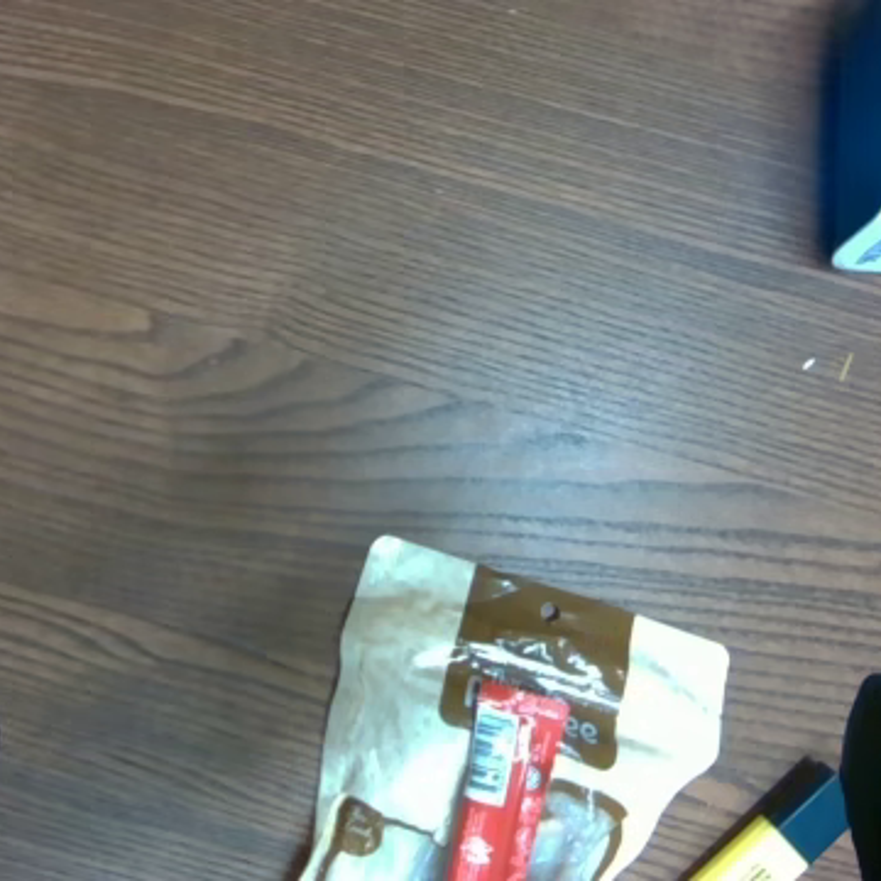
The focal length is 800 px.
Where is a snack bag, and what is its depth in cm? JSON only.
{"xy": [456, 625], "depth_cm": 31.8}
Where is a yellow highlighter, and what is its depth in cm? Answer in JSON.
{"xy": [799, 823], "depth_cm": 31.6}
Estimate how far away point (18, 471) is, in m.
0.329
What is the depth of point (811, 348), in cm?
33.8
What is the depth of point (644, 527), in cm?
33.3
